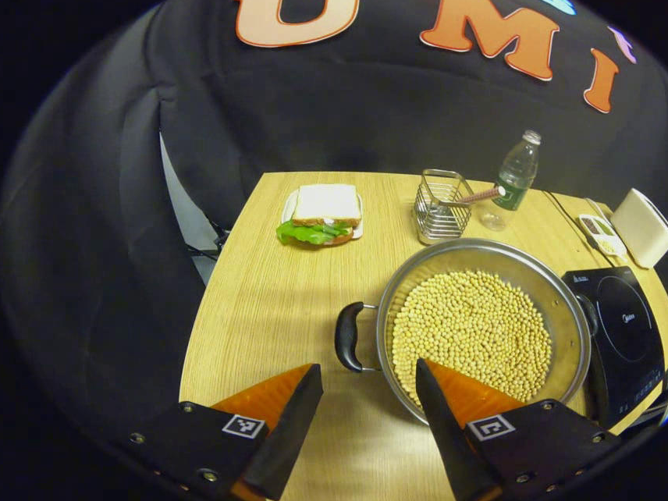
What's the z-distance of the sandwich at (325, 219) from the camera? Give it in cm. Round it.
35
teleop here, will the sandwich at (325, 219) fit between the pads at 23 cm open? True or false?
true
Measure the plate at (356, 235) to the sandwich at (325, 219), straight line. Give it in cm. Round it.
6
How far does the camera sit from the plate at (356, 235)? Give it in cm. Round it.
38
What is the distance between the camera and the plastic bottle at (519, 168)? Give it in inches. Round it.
13
